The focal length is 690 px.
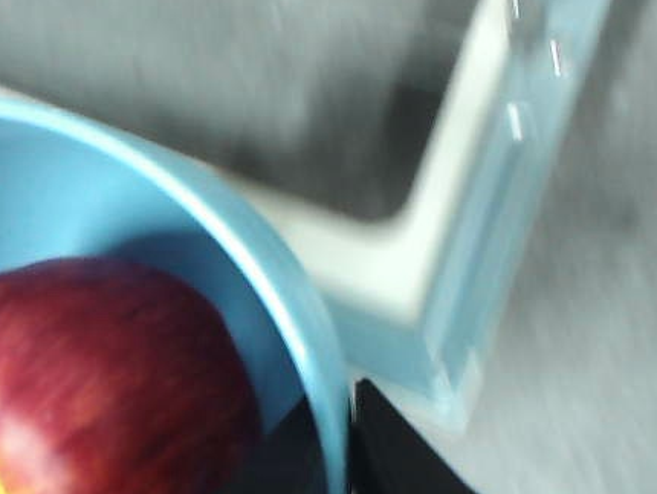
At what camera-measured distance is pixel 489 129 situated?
237 millimetres

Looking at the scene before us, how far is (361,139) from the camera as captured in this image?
0.825 feet

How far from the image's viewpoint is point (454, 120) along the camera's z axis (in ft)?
0.79

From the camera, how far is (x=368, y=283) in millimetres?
248

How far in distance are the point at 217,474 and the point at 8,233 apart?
0.247 feet

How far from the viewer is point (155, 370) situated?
0.353ft

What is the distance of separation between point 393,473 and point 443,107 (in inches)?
6.93

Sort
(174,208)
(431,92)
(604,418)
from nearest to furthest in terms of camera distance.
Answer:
(174,208), (604,418), (431,92)

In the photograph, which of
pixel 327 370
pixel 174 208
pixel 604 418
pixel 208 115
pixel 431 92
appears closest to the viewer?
pixel 327 370

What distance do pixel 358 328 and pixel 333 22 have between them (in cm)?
11.4

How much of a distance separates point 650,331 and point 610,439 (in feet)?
0.12

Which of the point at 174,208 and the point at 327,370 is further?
the point at 174,208

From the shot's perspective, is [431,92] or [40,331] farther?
[431,92]

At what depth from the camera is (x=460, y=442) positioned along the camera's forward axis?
0.24 m

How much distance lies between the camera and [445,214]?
241 millimetres

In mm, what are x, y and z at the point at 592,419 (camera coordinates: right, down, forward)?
(85, 56, 223)

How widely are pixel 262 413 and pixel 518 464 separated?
5.07 inches

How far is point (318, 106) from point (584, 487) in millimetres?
160

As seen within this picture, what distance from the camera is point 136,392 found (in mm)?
104

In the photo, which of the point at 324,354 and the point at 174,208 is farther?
the point at 174,208

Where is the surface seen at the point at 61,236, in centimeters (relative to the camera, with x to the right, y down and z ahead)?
(-5.8, -0.2, 15.1)

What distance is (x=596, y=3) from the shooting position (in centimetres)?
22.8

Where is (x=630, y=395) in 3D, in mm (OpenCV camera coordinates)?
(96, 47, 220)
